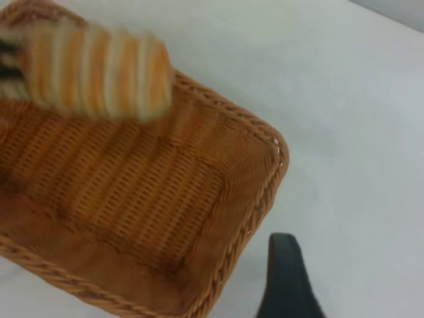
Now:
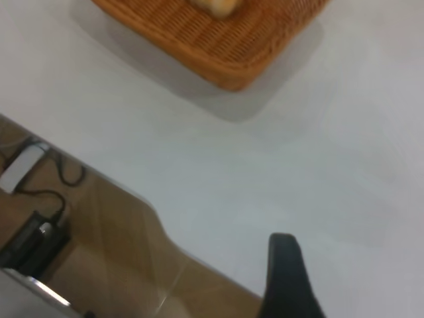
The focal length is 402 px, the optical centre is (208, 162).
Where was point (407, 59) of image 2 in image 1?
[363, 196]
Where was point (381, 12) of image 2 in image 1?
[330, 135]
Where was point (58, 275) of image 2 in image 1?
out of view
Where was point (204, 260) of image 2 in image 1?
out of view
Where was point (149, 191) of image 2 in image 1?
out of view
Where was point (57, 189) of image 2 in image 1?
out of view
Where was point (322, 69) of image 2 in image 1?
[272, 225]
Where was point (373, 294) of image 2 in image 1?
out of view
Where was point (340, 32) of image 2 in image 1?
[288, 170]
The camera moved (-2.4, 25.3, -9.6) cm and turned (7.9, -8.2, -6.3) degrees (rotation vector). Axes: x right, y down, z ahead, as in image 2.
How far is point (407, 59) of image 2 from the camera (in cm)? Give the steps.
In image 1: (363, 196)
Lens distortion: small
Corrected for the turn = (363, 196) rotated by (-7.9, 8.2, 6.3) degrees = (430, 279)
Shift in y = 279 - 59 = 220 px
Pixels from centre = 279 - 162 = 117 px
Depth = (focal length * move down - pixels from centre * move ahead) / shift = (402 * 25.3 - 117 * (-9.6)) / 220 = (10170.6 - (-1123.2)) / 220 = 11293.8 / 220 = 51.3 cm
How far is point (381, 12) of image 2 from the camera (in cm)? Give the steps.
In image 1: (330, 135)
Lens distortion: small
Corrected for the turn = (330, 135) rotated by (-7.9, 8.2, 6.3) degrees = (396, 208)
Shift in y = 208 - 12 = 196 px
Pixels from centre = 208 - 162 = 46 px
Depth = (focal length * move down - pixels from centre * move ahead) / shift = (402 * 25.3 - 46 * (-9.6)) / 196 = (10170.6 - (-441.6)) / 196 = 10612.2 / 196 = 54.1 cm
